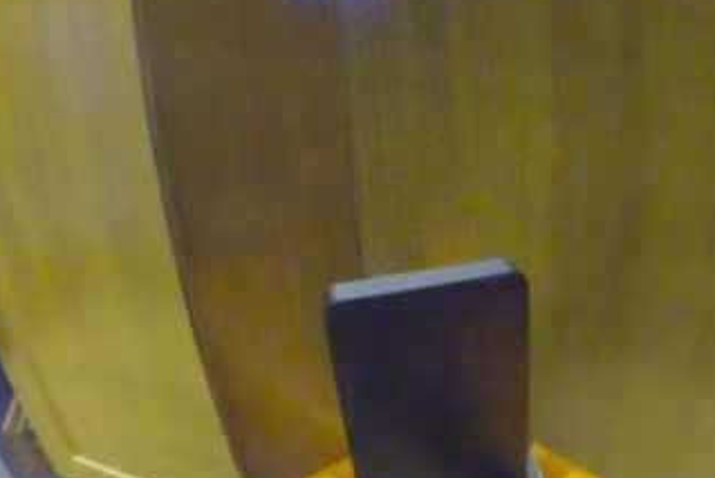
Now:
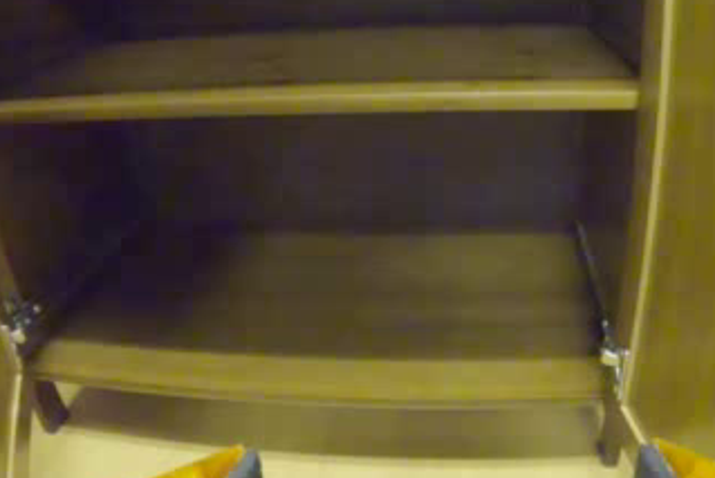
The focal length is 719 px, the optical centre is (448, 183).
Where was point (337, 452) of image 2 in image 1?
out of view
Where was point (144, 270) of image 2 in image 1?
hidden
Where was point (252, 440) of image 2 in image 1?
out of view
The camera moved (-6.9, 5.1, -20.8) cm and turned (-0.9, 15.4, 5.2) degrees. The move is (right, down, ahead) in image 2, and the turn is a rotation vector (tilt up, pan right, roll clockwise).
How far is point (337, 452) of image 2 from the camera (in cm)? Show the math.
In image 1: out of view, so can't triangulate
Estimated depth ≈ 63.7 cm
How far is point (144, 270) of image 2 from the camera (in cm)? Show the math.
In image 1: hidden, so can't triangulate
Estimated depth ≈ 81.2 cm
